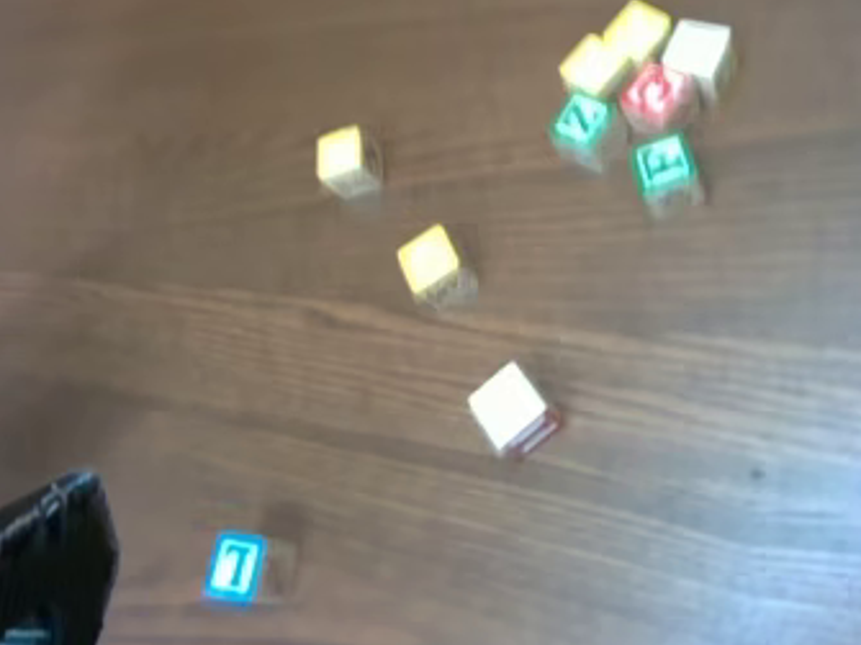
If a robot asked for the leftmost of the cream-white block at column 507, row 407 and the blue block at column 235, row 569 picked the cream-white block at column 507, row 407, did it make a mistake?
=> Yes
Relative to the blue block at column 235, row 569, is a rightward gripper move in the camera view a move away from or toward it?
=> Away from
